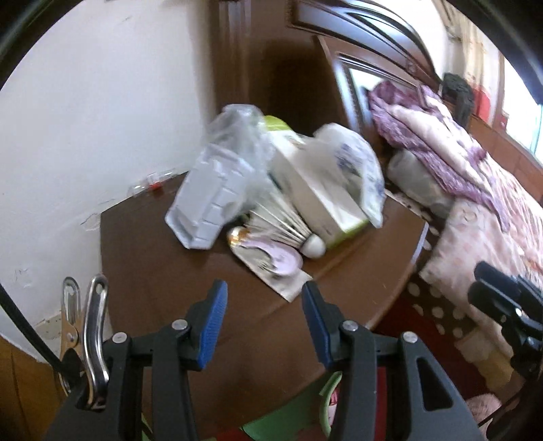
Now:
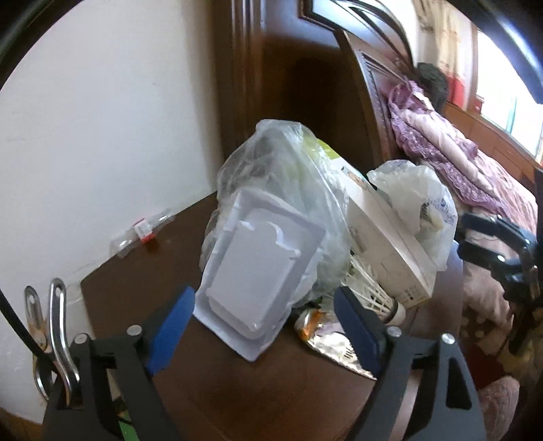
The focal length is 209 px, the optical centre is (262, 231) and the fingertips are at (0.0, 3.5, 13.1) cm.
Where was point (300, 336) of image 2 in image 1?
[229, 244]
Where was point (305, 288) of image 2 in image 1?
[228, 198]
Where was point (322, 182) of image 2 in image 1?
[256, 139]
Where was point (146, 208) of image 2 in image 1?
[157, 165]
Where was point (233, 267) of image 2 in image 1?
[192, 188]
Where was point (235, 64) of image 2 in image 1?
[224, 64]
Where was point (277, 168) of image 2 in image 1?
[235, 134]
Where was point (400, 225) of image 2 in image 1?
[326, 175]
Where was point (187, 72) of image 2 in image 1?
[193, 72]
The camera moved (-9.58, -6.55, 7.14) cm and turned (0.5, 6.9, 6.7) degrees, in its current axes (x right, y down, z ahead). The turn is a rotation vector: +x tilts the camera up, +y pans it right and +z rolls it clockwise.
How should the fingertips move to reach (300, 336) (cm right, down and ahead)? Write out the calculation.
Same point in image 1: (229, 244)
Lens distortion: large, but it has little effect on this depth
With the camera's turn undone = (229, 244) rotated by (-0.5, -6.9, -6.7) degrees = (205, 252)
Shift in x = 205 − 300 = -95 px
Pixels from centre = 205 − 262 = -57 px
Depth = (focal length × move right − pixels from centre × move ahead) ÷ shift = (209 × (-9.58) − (-57) × 7.14) ÷ (-95) = (-2002.22 − (-406.98)) ÷ (-95) = -1595.24 ÷ (-95) = 16.8 cm
Right of the camera ≈ 3.4 cm
Down from the camera ≈ 9.5 cm
From the fingertips = (right, down, depth) − fingertips = (3.4, 9.5, 16.8) − (0.0, 3.5, 13.1) = (3.4, 6.0, 3.7) cm
Between the fingers? no
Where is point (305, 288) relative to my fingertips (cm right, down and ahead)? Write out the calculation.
Same point in image 1: (228, 198)
Lens distortion: small
With the camera's turn undone = (228, 198) rotated by (-0.5, -6.9, -6.7) degrees = (198, 205)
Shift in x = 198 − 305 = -107 px
Pixels from centre = 198 − 262 = -64 px
Depth = (focal length × move right − pixels from centre × move ahead) ÷ shift = (209 × (-9.58) − (-64) × 7.14) ÷ (-107) = (-2002.22 − (-456.96)) ÷ (-107) = -1545.26 ÷ (-107) = 14.4 cm
Right of the camera ≈ 3.1 cm
Down from the camera ≈ 4.1 cm
From the fingertips = (right, down, depth) − fingertips = (3.1, 4.1, 14.4) − (0.0, 3.5, 13.1) = (3.1, 0.6, 1.3) cm
Between the fingers? maybe
